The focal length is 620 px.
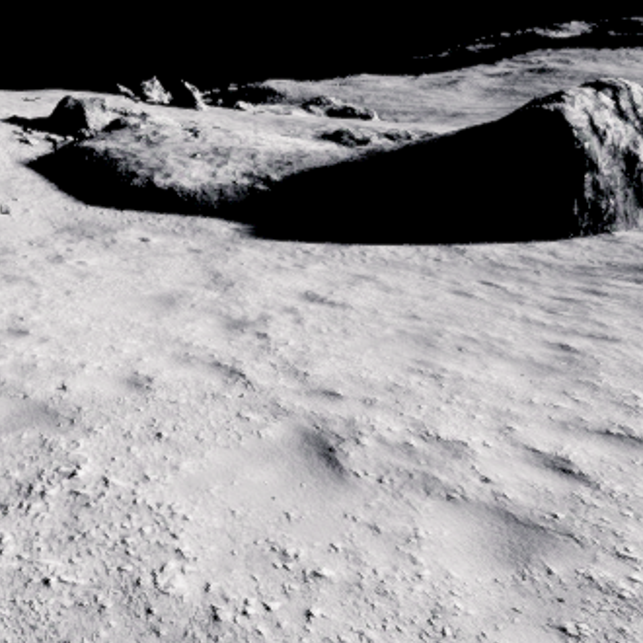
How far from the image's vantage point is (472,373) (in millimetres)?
7572

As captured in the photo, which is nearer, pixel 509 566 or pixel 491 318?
pixel 509 566

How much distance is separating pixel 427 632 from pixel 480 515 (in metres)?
1.32

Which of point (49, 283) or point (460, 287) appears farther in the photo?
point (460, 287)

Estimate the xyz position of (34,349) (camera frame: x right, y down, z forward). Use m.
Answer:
(-3.40, 0.35, 7.16)

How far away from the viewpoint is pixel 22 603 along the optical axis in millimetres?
3133

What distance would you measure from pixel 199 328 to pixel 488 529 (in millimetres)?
5537

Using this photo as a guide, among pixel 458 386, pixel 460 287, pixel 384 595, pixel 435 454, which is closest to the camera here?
pixel 384 595

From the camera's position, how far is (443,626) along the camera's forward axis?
3.22 m

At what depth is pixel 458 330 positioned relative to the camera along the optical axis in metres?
9.69

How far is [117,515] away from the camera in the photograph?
13.1ft

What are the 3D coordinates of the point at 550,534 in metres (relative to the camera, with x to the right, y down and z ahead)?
(1.53, 1.45, 4.15)

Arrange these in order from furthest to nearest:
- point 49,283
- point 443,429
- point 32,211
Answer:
1. point 32,211
2. point 49,283
3. point 443,429

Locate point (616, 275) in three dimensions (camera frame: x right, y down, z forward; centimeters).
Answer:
(714, -99, 1602)

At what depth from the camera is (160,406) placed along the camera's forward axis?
5853 mm

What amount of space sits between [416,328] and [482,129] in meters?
16.1

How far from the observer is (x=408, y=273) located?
49.0 feet

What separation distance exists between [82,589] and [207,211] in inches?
761

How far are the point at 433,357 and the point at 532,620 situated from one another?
4938 mm

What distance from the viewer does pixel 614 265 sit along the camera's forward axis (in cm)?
1748

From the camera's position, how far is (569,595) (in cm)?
354

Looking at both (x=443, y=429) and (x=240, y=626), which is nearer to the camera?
(x=240, y=626)

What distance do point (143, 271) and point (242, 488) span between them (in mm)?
8591
